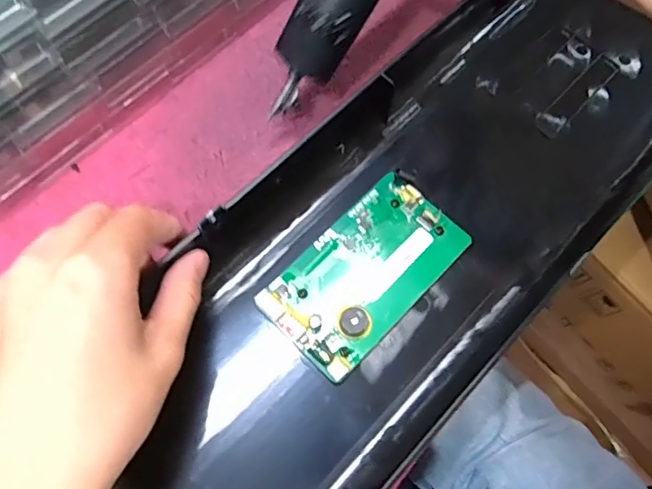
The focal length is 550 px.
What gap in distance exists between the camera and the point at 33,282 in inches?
7.86

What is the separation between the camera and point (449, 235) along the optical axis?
0.981ft

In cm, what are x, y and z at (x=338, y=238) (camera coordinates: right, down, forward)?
(0.7, -0.3, 29.7)

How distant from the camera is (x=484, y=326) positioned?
0.282 m

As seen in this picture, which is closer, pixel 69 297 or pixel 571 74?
pixel 69 297

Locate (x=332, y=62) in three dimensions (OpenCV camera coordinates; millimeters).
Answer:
(3, -95, 287)

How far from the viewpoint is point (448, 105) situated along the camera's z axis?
405 millimetres

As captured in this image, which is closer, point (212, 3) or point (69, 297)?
point (69, 297)

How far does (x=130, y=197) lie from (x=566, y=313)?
0.557 metres

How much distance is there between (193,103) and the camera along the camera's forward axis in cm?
33.7

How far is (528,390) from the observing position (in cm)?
47.6

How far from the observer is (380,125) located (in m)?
0.324

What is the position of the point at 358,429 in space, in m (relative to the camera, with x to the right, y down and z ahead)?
(0.016, 0.089, 0.267)

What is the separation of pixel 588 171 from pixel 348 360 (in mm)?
212

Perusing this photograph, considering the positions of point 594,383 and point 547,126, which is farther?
point 594,383

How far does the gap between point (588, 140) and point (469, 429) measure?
23.8cm

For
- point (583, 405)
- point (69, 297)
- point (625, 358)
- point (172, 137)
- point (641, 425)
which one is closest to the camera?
point (69, 297)

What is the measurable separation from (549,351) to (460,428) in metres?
0.384

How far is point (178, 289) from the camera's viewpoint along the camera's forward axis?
0.807 ft

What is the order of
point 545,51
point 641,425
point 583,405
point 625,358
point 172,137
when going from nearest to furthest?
point 172,137
point 545,51
point 625,358
point 641,425
point 583,405

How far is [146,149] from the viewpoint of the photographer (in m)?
0.322

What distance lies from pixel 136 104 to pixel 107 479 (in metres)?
0.222

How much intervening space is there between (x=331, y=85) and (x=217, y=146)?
0.080 meters
